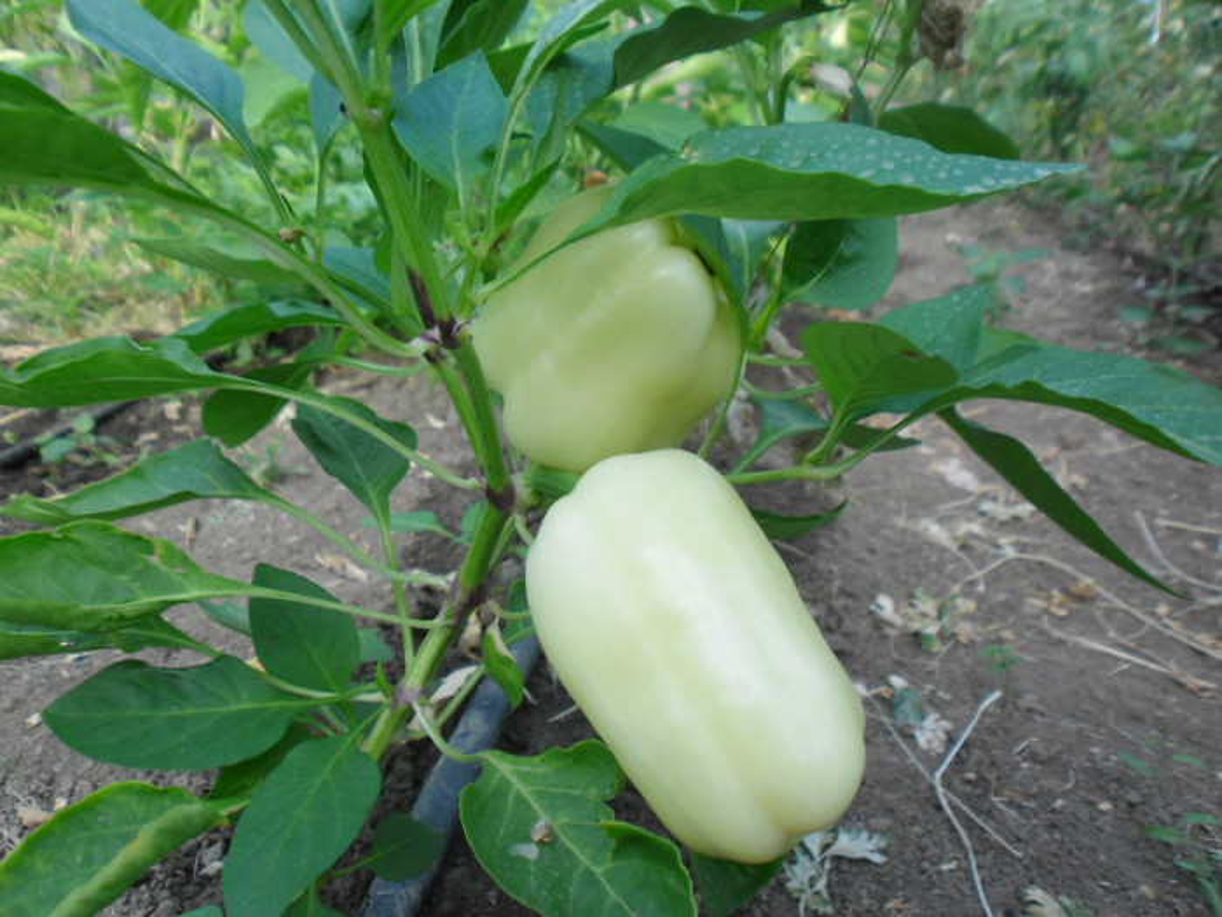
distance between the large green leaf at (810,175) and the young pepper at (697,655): 11.1 centimetres.
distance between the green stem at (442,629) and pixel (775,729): 12.9 centimetres.
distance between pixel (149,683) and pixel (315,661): 4.7 centimetres.
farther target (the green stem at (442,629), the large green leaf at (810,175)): The green stem.
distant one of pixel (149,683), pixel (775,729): Pixel (149,683).
